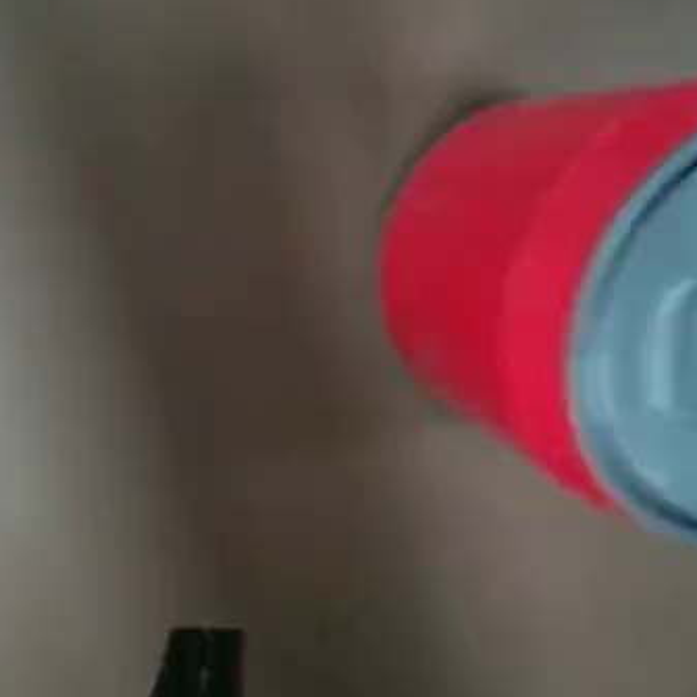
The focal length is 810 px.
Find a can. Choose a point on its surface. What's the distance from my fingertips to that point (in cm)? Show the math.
Where the fingertips would meet: pixel (208, 673), depth ≈ 15.6 cm
Can: pixel (652, 279), depth ≈ 27.9 cm
Forward = object depth - fingertip depth = 27.9 - 15.6 = 12.3 cm
Right of the fingertips ≈ 14.8 cm
Down from the fingertips ≈ -9.6 cm
Straight-line distance = √(forward² + right² + down²) = √(12.3² + 14.8² + (-9.6)²) = 21.5 cm
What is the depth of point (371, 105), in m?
0.432
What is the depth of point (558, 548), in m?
0.531
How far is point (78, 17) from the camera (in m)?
0.400
